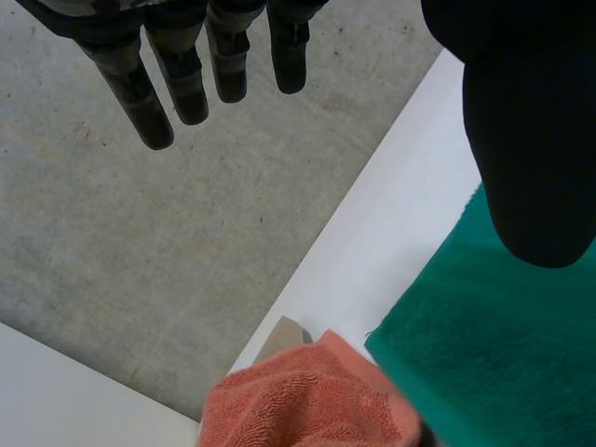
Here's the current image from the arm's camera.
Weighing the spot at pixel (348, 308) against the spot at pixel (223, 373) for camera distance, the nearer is the spot at pixel (348, 308).
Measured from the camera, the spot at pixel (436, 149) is 40 cm away.
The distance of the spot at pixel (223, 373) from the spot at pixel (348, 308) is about 38 cm.
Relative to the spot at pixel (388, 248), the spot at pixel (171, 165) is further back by 23 cm.
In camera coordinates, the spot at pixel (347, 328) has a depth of 34 cm.
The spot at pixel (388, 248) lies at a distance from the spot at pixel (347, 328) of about 9 cm.
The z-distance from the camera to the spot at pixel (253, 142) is 61 cm.
